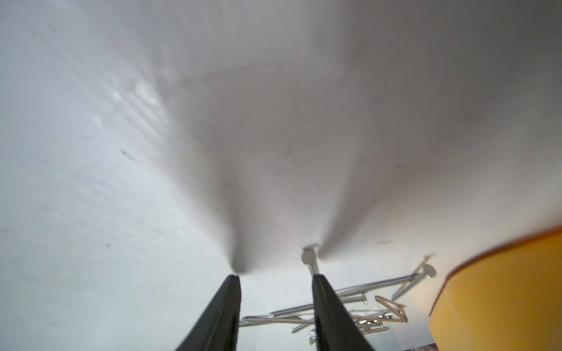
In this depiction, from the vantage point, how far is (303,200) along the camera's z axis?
69mm

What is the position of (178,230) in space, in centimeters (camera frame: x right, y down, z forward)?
(-3.5, 2.0, 7.1)

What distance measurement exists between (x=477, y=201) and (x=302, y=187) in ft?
0.269

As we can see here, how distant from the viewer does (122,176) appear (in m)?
0.053

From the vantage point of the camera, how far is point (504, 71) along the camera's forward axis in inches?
1.88

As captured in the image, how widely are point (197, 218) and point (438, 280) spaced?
7.46 inches

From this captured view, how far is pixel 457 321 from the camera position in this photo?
143 millimetres

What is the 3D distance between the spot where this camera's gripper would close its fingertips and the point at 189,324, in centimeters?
9.5

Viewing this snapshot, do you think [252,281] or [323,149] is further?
[252,281]

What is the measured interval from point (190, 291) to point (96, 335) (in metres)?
0.089

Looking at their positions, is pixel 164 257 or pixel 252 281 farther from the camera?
pixel 252 281

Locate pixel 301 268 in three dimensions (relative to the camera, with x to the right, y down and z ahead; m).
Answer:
(0.013, 0.049, 0.106)

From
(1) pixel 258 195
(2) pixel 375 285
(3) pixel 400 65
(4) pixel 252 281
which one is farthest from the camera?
(2) pixel 375 285

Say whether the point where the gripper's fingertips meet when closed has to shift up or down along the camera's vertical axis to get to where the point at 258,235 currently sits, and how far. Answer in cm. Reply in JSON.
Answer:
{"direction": "up", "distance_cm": 2.6}

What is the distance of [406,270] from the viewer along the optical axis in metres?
0.130

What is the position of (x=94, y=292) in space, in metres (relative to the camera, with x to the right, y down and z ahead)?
(-0.086, 0.053, 0.092)

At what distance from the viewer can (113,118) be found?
0.043m

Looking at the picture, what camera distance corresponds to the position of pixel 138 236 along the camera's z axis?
0.229ft

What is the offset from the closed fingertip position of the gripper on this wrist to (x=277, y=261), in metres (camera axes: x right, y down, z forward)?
(-0.001, -0.009, 0.001)

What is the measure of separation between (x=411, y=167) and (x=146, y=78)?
7.7 centimetres

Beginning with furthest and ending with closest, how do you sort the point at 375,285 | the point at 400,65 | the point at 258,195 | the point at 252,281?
the point at 375,285 > the point at 252,281 > the point at 258,195 > the point at 400,65

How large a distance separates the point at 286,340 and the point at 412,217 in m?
0.230

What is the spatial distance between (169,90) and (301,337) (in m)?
0.278

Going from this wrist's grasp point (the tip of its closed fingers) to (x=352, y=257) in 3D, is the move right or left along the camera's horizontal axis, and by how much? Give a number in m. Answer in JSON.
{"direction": "right", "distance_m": 0.040}

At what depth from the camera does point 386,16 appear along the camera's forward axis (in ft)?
0.123

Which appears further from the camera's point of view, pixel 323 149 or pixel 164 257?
pixel 164 257

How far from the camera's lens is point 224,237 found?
0.252ft
